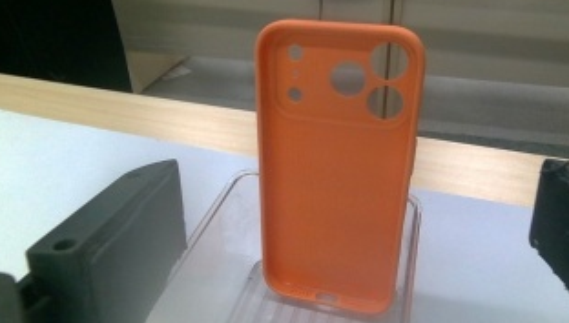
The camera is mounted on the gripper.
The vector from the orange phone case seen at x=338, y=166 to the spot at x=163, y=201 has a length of 122 mm.
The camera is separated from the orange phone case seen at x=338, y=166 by 196 mm.
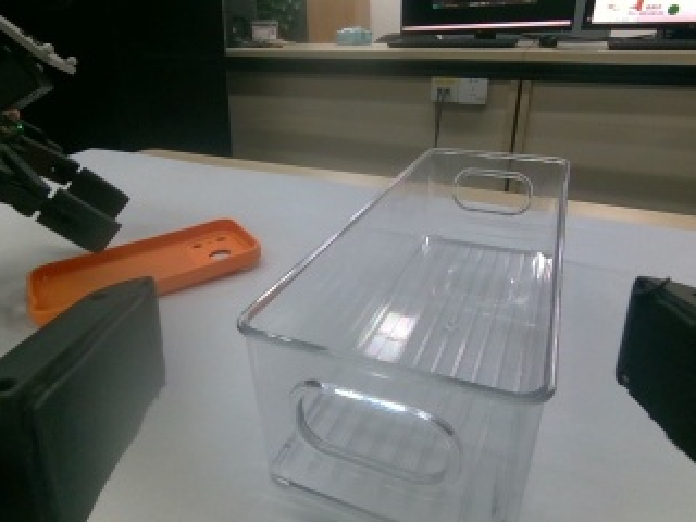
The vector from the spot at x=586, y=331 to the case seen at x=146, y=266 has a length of 303 mm.
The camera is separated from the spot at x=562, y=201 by 257 mm.
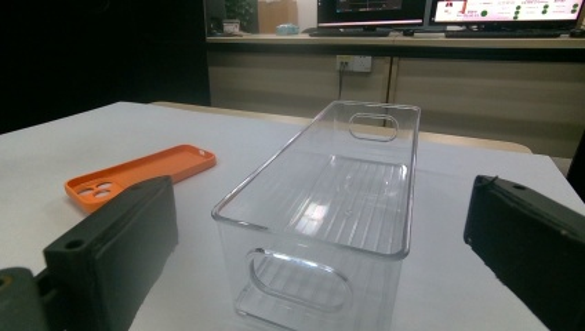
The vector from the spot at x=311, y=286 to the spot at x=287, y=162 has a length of 105 mm.
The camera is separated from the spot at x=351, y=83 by 1543 mm.
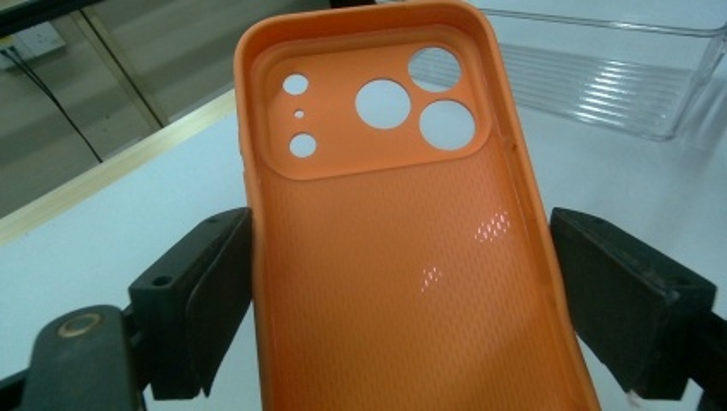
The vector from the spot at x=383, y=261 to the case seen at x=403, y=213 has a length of 13 mm.
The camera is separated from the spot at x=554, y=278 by 85 mm.
